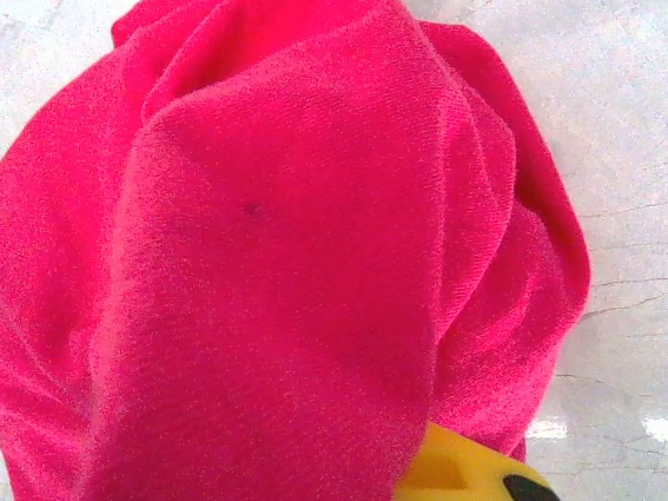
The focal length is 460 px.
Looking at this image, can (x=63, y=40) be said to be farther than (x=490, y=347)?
Yes

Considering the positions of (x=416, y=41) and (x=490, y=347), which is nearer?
(x=416, y=41)

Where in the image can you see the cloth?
(278, 263)

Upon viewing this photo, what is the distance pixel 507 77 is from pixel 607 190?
5.6cm

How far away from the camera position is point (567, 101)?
16.8 centimetres

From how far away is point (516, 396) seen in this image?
13.9 cm

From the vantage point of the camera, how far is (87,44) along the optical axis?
245 millimetres

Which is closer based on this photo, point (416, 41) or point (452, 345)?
point (416, 41)

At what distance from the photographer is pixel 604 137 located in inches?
6.51

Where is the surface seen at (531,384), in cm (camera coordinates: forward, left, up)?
(14.2, -6.2, -4.2)

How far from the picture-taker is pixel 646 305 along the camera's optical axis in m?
0.168

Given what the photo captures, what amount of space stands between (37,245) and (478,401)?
5.93 inches

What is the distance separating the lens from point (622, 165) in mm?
165

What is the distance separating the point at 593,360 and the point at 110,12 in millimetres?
277

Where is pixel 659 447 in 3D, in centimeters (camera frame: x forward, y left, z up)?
(17.3, -12.5, -7.6)

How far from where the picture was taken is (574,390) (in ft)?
0.596

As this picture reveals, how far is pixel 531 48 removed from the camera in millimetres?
170

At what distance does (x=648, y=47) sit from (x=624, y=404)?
13.2 centimetres
